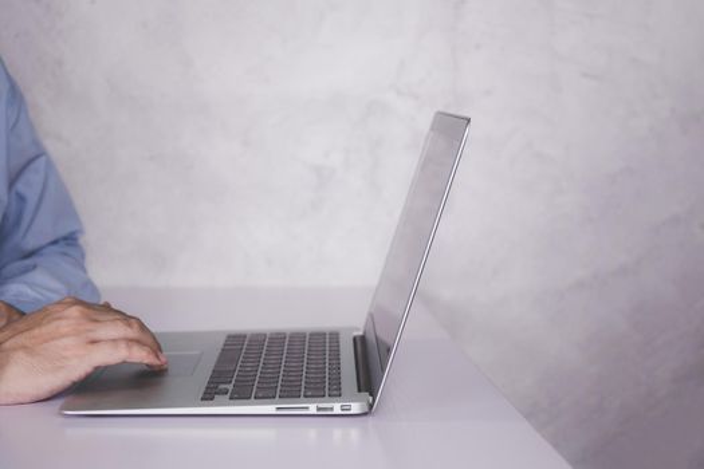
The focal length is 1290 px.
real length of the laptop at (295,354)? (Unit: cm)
37.6
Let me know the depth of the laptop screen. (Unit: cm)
105.1
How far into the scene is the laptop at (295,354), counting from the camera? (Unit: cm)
103.7
